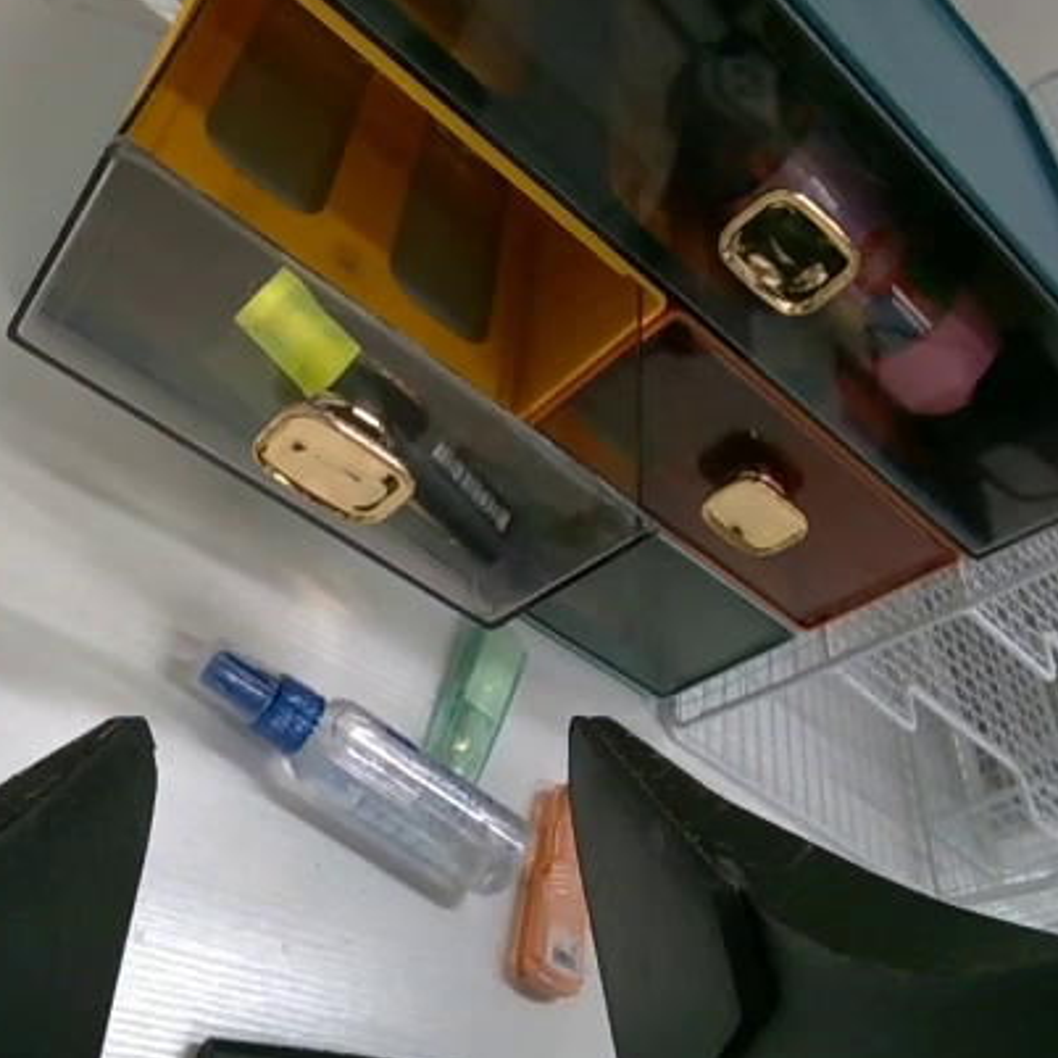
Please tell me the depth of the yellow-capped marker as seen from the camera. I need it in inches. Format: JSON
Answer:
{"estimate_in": 11.4}
